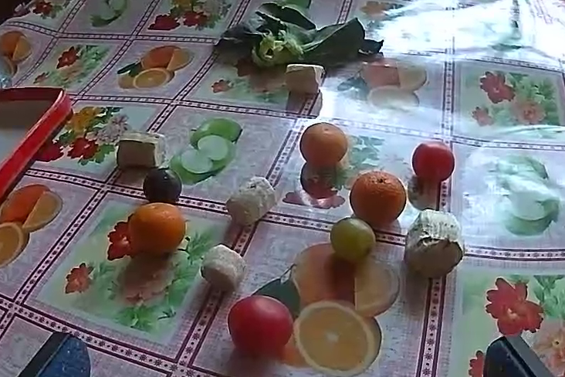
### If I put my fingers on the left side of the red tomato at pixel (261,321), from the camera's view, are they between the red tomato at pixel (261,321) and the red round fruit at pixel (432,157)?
no

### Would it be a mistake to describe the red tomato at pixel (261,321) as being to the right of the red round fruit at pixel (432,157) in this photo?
yes

